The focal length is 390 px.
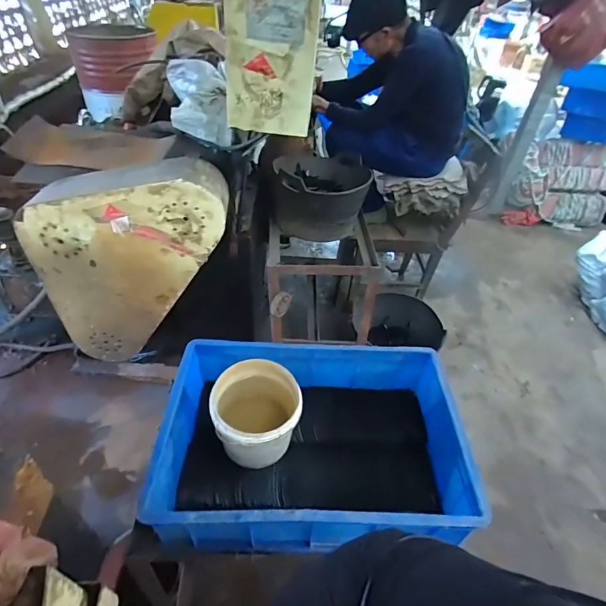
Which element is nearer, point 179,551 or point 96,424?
point 179,551

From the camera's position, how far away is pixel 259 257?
1543 mm

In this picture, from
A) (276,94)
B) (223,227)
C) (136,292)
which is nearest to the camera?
(276,94)

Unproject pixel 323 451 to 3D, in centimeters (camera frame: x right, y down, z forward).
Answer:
(4.3, 30.3, 78.8)

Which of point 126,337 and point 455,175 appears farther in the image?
point 455,175

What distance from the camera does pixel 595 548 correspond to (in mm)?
1288

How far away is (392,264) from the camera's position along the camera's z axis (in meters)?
2.266

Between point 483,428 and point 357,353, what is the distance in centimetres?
106.0

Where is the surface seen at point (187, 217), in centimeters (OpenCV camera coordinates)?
(-31.7, -23.4, 106.1)

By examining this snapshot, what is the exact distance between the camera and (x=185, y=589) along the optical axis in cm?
94.9

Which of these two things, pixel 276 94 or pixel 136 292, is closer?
pixel 276 94

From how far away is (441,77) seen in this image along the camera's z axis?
1.302 m

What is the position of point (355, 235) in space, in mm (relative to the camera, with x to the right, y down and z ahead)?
(192, -248, 1405)

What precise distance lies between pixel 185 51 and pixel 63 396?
4.369ft

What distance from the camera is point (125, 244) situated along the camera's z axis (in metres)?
1.107

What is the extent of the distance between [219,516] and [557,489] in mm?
1419

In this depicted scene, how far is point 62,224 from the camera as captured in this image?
1.084 m

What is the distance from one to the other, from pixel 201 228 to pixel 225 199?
0.114 metres

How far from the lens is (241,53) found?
844 mm

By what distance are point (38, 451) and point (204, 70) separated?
1387mm

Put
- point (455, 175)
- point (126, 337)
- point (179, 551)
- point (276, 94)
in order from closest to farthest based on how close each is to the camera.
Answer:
point (179, 551) → point (276, 94) → point (126, 337) → point (455, 175)

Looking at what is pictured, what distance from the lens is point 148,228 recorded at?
1096mm

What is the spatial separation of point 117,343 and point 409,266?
1.613 metres
